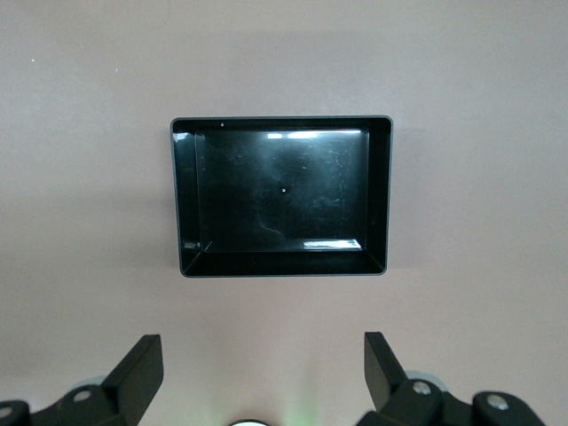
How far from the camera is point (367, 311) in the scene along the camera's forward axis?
2.125 ft

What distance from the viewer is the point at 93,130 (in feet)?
1.930

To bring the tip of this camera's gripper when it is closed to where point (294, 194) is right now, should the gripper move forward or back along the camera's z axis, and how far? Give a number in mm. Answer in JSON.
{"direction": "forward", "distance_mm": 444}

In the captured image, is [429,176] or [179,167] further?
[429,176]

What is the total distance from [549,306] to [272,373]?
54.3cm

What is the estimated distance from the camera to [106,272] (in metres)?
0.637

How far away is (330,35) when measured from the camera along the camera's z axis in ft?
1.828

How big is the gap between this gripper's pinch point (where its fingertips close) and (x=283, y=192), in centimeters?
45.4

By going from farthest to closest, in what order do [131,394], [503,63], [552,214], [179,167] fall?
[552,214] → [503,63] → [179,167] → [131,394]

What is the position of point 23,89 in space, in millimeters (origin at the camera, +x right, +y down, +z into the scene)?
(-444, -212, 575)

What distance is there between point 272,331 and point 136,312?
0.263 metres

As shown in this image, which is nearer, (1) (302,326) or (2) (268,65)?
(2) (268,65)

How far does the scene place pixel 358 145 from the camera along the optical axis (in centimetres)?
58.9

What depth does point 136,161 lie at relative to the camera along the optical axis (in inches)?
23.57

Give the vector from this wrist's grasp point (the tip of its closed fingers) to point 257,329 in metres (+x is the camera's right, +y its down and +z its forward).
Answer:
(-0.044, 0.161, 0.493)

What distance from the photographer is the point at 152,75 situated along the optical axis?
0.571 m

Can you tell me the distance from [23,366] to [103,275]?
0.855ft

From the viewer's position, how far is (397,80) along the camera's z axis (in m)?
0.570

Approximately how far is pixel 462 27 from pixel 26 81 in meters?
0.730

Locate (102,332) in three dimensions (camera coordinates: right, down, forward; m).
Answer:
(-0.356, 0.229, 0.660)

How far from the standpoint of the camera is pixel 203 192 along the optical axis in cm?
60.8

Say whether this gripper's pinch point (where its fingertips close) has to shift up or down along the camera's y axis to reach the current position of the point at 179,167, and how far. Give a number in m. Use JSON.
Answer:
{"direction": "up", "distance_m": 0.131}

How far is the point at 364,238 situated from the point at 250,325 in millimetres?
270

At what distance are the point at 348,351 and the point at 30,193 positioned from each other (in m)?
0.654

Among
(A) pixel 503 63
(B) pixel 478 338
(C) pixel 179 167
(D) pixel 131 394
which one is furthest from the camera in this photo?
(B) pixel 478 338

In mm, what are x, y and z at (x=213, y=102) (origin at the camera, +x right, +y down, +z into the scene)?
(-123, -189, 579)

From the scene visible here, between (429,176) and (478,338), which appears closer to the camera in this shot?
(429,176)
